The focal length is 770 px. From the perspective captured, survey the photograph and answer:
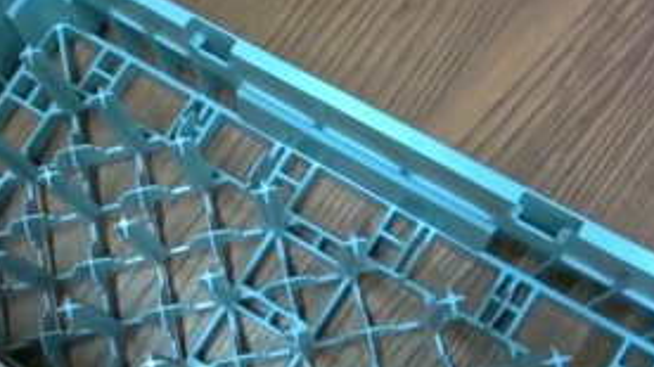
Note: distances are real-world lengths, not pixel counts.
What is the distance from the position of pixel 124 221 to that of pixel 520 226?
212 mm

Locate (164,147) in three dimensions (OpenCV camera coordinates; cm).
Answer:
(-10.3, -2.3, 48.5)

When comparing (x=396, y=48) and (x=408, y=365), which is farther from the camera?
(x=396, y=48)

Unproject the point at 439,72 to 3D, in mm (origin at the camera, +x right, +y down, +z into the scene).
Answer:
(66, -67, 510)

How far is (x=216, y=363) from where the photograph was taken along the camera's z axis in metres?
0.445

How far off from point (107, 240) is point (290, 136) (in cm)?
13.1

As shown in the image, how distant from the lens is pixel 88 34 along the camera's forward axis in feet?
1.657

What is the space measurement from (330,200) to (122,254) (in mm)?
133

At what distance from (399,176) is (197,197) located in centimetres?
12.6

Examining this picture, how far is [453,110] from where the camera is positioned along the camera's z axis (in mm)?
502

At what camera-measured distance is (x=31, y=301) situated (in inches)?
18.07

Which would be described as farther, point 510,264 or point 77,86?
point 77,86

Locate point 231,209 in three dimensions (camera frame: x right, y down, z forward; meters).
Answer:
(-0.060, 0.016, 0.476)

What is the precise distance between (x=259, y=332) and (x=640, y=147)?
24.4 centimetres

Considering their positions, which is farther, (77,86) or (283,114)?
(77,86)

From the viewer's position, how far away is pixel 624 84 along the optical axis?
0.505 meters

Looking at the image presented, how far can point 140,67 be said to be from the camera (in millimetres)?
501

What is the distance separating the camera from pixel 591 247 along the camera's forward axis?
38.0cm

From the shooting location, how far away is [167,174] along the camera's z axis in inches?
19.04

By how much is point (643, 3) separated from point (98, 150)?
0.341 metres

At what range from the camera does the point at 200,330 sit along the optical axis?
45.3 cm
